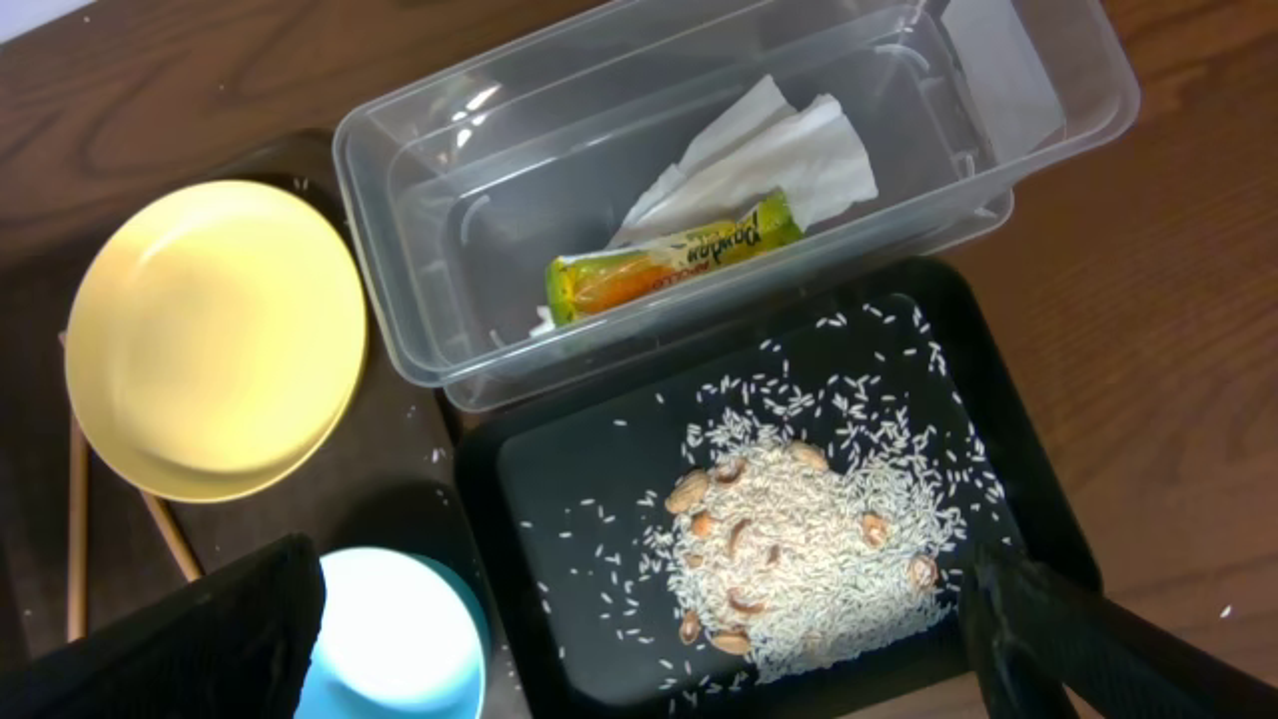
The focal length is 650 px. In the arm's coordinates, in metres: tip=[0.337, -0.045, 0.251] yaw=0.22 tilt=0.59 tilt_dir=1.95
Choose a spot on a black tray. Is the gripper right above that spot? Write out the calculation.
Black tray: pixel (552, 456)
Spot straight below the gripper: (686, 496)
Offset right in the picture ≈ -0.073 m
Offset up in the picture ≈ 0.020 m
Picture right, in the arm's axes = (cos(yaw), sin(yaw)) = (cos(0.22), sin(0.22)) = (0.976, 0.218)
Picture up, in the arm's axes = (-sin(yaw), cos(yaw)) = (-0.218, 0.976)
Move = offset right × picture right + offset up × picture up = -0.073 × (0.976, 0.218) + 0.020 × (-0.218, 0.976) = (-0.076, 0.004) m
Goal = tip + move = (0.337, -0.045) + (-0.076, 0.004) = (0.261, -0.041) m
Distance to move = √((-0.076)² + 0.004²) = 0.076 m
Lined up (within 0.02 m)? 0.076 ≥ 0.02, so no
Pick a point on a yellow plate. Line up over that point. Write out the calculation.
Yellow plate: pixel (214, 330)
Spot straight below the gripper: (686, 496)
Offset right in the picture ≈ -0.282 m
Offset up in the picture ≈ 0.093 m
Picture right, in the arm's axes = (cos(yaw), sin(yaw)) = (cos(0.22), sin(0.22)) = (0.976, 0.218)
Picture up, in the arm's axes = (-sin(yaw), cos(yaw)) = (-0.218, 0.976)
Move = offset right × picture right + offset up × picture up = -0.282 × (0.976, 0.218) + 0.093 × (-0.218, 0.976) = (-0.296, 0.029) m
Goal = tip + move = (0.337, -0.045) + (-0.296, 0.029) = (0.041, -0.016) m
Distance to move = √((-0.296)² + 0.029²) = 0.297 m
Lined up before the move (within 0.02 m)? 0.297 ≥ 0.02, so no
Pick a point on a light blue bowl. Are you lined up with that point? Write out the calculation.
Light blue bowl: pixel (402, 646)
Spot straight below the gripper: (686, 496)
Offset right in the picture ≈ -0.153 m
Offset up in the picture ≈ -0.081 m
Picture right, in the arm's axes = (cos(yaw), sin(yaw)) = (cos(0.22), sin(0.22)) = (0.976, 0.218)
Picture up, in the arm's axes = (-sin(yaw), cos(yaw)) = (-0.218, 0.976)
Move = offset right × picture right + offset up × picture up = -0.153 × (0.976, 0.218) + (-0.081) × (-0.218, 0.976) = (-0.132, -0.112) m
Goal = tip + move = (0.337, -0.045) + (-0.132, -0.112) = (0.205, -0.157) m
Distance to move = √((-0.132)² + (-0.112)²) = 0.173 m
Lined up (within 0.02 m)? 0.173 ≥ 0.02, so no
